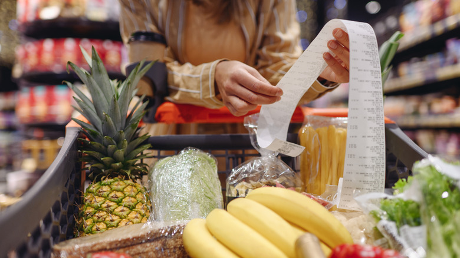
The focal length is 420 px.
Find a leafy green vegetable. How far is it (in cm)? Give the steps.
Pixel: (185, 186)
Edge pixels: (153, 212), (216, 161)
Apparent span = √((216 - 153)² + (212 - 161)²) = 81 px
Physical span ≈ 15.1 cm
Depth = focal length · physical span / apparent span = 420 · 15.1 / 81 = 78.3 cm
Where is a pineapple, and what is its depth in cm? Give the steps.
Pixel: (111, 149)
Edge pixels: (94, 49), (115, 227)
Apparent span = √((115 - 94)² + (227 - 49)²) = 179 px
Physical span ≈ 32.5 cm
Depth = focal length · physical span / apparent span = 420 · 32.5 / 179 = 76.3 cm
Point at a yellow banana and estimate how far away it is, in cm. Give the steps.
Pixel: (303, 213)
Edge pixels: (257, 188), (351, 240)
Apparent span = √((351 - 257)² + (240 - 188)²) = 107 px
Physical span ≈ 14.2 cm
Depth = focal length · physical span / apparent span = 420 · 14.2 / 107 = 55.7 cm
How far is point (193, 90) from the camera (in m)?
0.975
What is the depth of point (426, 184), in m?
0.506
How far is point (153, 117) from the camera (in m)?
0.968
